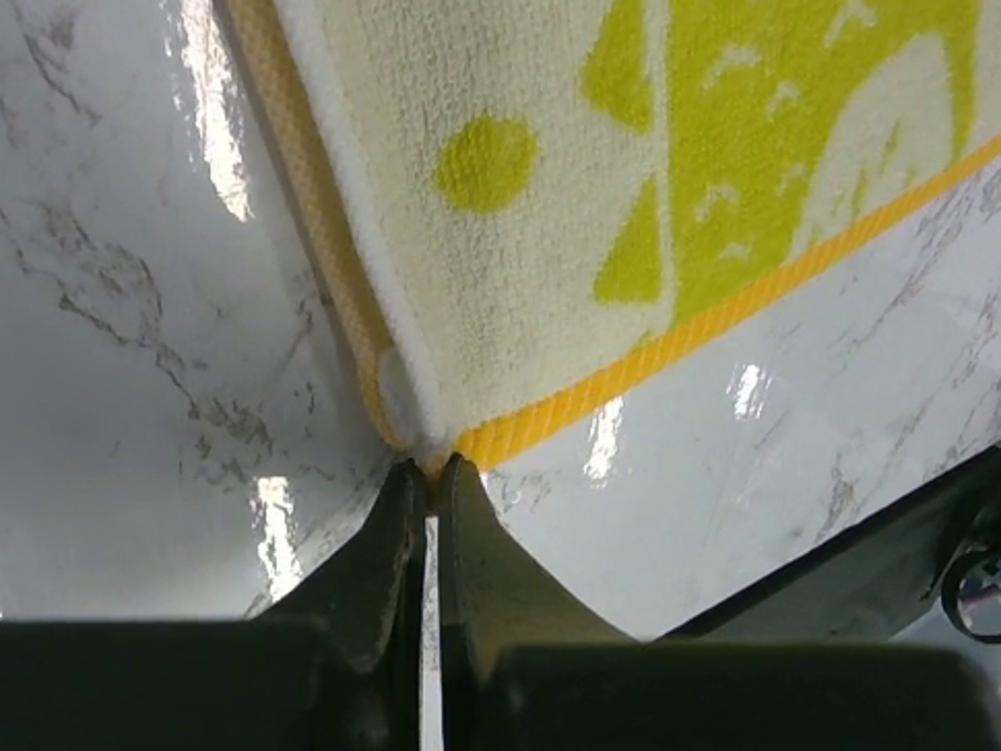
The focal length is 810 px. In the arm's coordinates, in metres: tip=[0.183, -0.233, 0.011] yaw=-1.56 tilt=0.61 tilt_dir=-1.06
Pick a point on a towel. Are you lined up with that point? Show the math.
Towel: at (583, 118)
Spot straight below the gripper: (423, 472)
Gap right in the image ≈ 0.027 m
Gap up in the image ≈ 0.063 m
Image right, in the arm's axes = (cos(yaw), sin(yaw)) = (cos(-1.56), sin(-1.56)) = (0.011, -1.000)
Image up, in the arm's axes = (-sin(yaw), cos(yaw)) = (1.000, 0.011)
Move = gap right × image right + gap up × image up = 0.027 × (0.011, -1.000) + 0.063 × (1.000, 0.011) = (0.063, -0.026) m
Target = tip + move = (0.183, -0.233) + (0.063, -0.026) = (0.246, -0.259) m
Length of the move = √(0.063² + (-0.026)²) = 0.068 m
Lined up (within 0.02 m)? 0.068 ≥ 0.02, so no
